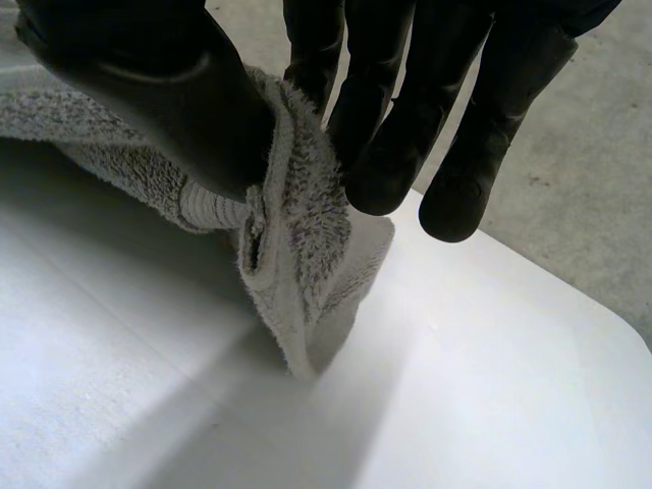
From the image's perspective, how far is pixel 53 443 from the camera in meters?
0.147

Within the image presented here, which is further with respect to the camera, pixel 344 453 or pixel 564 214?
pixel 564 214

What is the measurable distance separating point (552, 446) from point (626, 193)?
43.7 centimetres

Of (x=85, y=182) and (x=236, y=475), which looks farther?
(x=85, y=182)

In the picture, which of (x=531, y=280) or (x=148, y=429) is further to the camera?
(x=531, y=280)

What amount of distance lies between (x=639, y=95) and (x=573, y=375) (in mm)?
389

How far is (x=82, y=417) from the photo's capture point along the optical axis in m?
0.158

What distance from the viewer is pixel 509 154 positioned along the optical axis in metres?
0.595

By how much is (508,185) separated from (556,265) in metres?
0.143

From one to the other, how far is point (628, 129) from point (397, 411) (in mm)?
527

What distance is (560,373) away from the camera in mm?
356

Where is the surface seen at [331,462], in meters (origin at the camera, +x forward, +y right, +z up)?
(0.190, 0.004, -0.105)

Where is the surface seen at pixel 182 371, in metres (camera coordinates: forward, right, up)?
(0.194, -0.068, -0.063)

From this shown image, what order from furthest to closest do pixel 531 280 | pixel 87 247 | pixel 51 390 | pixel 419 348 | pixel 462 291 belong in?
pixel 531 280 > pixel 462 291 > pixel 419 348 > pixel 87 247 > pixel 51 390

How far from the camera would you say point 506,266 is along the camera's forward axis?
0.551m

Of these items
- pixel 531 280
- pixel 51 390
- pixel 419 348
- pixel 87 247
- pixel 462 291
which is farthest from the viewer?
pixel 531 280

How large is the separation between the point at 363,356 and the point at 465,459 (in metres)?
0.082

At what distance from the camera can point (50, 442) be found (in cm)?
14.7

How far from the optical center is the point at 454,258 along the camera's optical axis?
0.497 meters

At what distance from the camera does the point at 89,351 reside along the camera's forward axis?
180 millimetres

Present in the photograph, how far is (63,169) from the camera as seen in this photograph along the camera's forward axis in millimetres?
275

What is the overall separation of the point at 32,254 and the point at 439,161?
56.4 cm

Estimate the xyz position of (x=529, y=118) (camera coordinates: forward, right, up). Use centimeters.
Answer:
(57.1, 29.6, 17.6)
